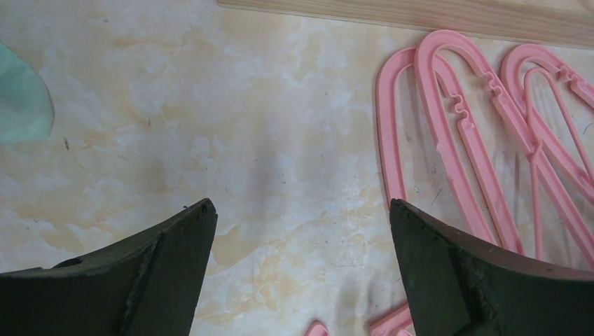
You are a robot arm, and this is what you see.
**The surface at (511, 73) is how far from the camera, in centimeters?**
I'd estimate 28.6 centimeters.

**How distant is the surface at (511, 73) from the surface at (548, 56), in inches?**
About 2.0 inches apart.

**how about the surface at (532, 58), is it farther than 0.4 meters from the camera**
no

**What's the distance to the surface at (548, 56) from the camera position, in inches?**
About 11.7 inches.

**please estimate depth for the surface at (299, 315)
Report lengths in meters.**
About 0.244 meters.

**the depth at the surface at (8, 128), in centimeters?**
It's roughly 19.3 centimeters from the lens.

